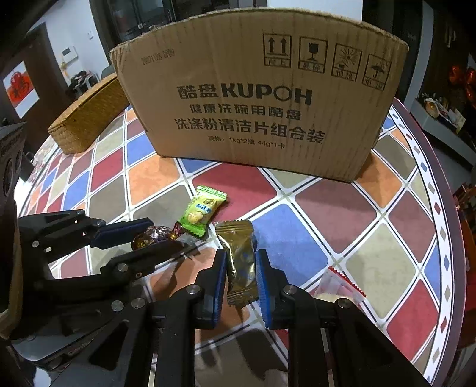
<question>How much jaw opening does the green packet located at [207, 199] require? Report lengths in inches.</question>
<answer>approx. 0.9in</answer>
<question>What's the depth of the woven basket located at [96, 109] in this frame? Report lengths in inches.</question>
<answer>approx. 10.3in</answer>
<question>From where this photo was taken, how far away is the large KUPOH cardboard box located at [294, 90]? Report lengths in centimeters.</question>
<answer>approx. 10.1cm</answer>
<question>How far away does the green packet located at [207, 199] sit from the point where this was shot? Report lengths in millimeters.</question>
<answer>approx. 158mm</answer>
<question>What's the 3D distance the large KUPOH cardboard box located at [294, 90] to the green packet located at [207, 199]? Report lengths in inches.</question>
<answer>approx. 4.4in</answer>
